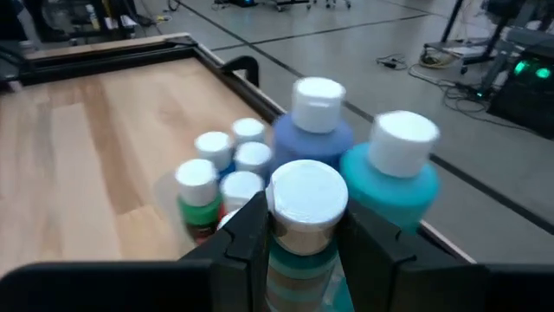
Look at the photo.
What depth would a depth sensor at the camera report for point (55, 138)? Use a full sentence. Point (55, 138) sits 0.37 meters from the camera.
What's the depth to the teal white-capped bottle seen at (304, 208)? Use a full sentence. From where the picture was taken, the teal white-capped bottle seen at (304, 208) is about 0.09 meters away.
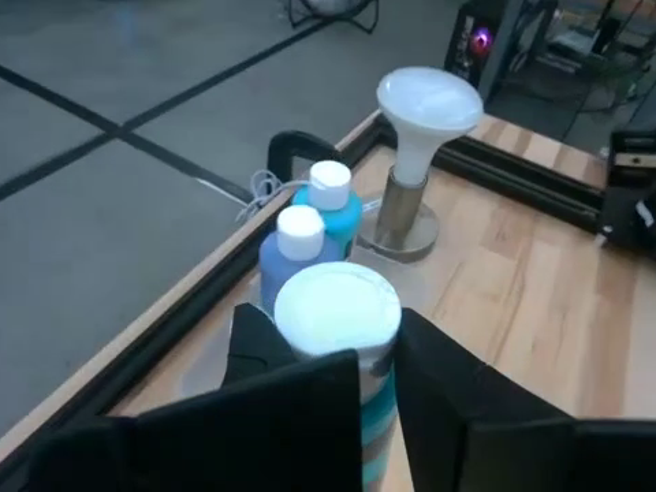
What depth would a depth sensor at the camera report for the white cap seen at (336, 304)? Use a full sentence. The white cap seen at (336, 304) sits 0.09 meters from the camera.
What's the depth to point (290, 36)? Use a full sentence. From where the picture was taken, point (290, 36) is about 2.80 meters away.
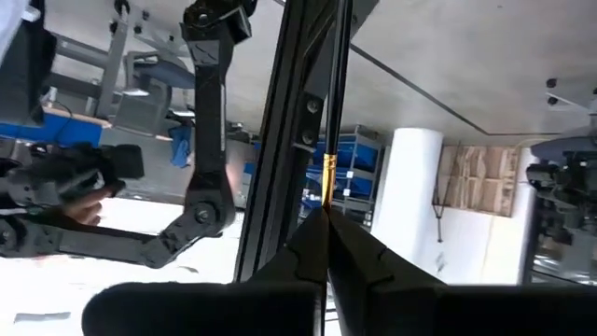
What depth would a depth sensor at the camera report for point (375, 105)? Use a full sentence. Point (375, 105) sits 3.38 meters from the camera.
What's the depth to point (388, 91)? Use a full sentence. From where the picture was taken, point (388, 91) is about 2.96 meters away.
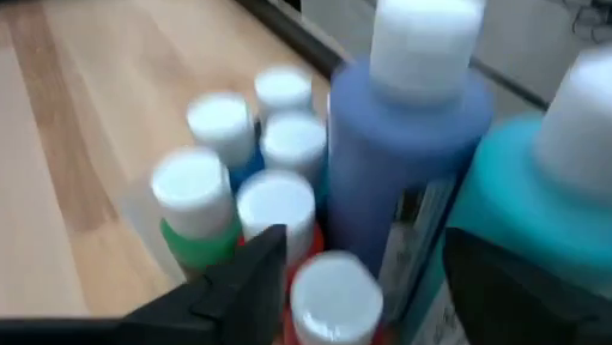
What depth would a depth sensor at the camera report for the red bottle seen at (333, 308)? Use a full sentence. The red bottle seen at (333, 308) sits 0.12 meters from the camera.
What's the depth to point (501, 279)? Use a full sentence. From where the picture was taken, point (501, 279) is about 0.07 meters away.
